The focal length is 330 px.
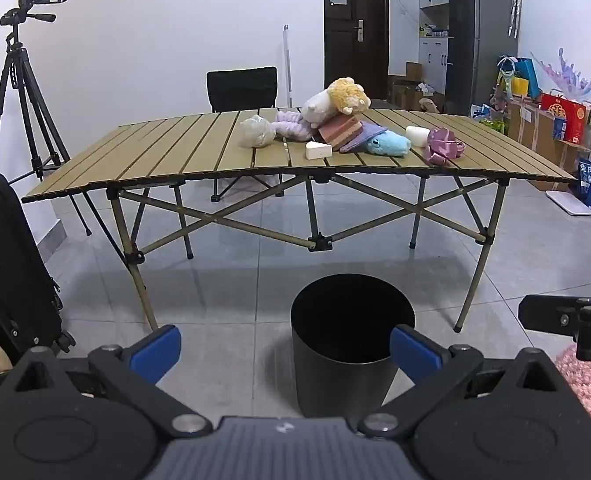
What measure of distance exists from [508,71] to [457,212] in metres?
1.797

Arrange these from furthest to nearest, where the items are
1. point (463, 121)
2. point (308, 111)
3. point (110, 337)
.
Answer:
point (463, 121)
point (110, 337)
point (308, 111)

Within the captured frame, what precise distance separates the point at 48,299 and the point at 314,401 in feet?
2.367

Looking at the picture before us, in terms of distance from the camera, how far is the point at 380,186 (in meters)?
1.676

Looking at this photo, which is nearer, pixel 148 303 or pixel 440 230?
pixel 148 303

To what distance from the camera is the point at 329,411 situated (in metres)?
0.562

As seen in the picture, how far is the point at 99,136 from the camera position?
2003mm

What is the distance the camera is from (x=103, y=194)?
1.687 metres

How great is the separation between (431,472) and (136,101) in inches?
94.09

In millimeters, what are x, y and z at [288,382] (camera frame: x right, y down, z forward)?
(-16, 336, 727)

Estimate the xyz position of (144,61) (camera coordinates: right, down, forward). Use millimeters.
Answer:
(-993, -1193, 1775)

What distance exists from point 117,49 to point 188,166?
1.930 meters

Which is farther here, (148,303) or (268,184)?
(268,184)

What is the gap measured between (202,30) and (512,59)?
2488mm

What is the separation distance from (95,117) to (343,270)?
2053 mm

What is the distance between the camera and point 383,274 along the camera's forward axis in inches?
41.70

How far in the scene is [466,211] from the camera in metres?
1.439

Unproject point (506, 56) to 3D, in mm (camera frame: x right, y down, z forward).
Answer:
(1951, -1699, 2201)

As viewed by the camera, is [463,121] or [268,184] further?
[268,184]

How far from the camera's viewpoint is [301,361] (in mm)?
522

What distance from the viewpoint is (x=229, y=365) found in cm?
76.6

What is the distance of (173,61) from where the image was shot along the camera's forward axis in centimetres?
181.1

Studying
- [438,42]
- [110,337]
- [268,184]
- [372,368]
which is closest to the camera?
[372,368]
